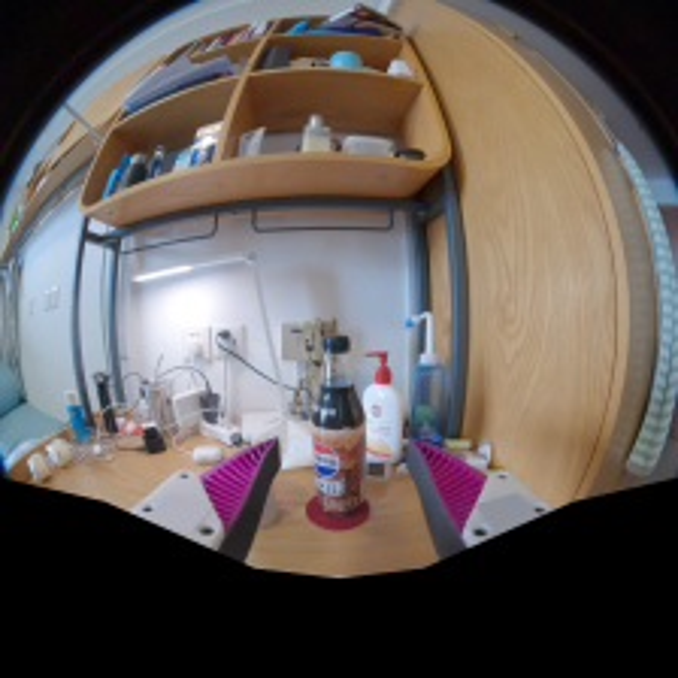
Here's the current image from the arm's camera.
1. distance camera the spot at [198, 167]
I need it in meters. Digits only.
0.327
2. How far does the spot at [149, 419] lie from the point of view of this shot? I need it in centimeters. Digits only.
47.9
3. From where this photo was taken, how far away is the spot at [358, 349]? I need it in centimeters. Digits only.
66.9
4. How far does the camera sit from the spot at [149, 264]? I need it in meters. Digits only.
0.580
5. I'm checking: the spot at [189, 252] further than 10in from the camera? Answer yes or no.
yes
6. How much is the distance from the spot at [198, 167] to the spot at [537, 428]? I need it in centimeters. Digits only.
66.3
